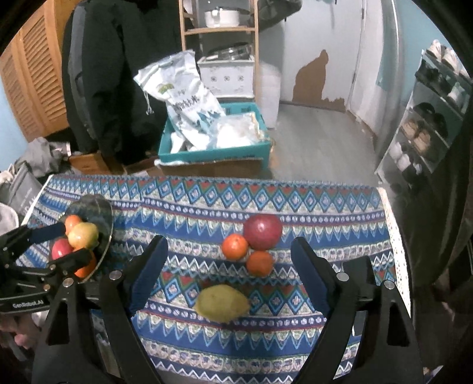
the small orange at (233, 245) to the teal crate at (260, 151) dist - 13 inches.
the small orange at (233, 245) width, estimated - 2 inches.
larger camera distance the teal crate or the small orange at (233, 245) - The teal crate.
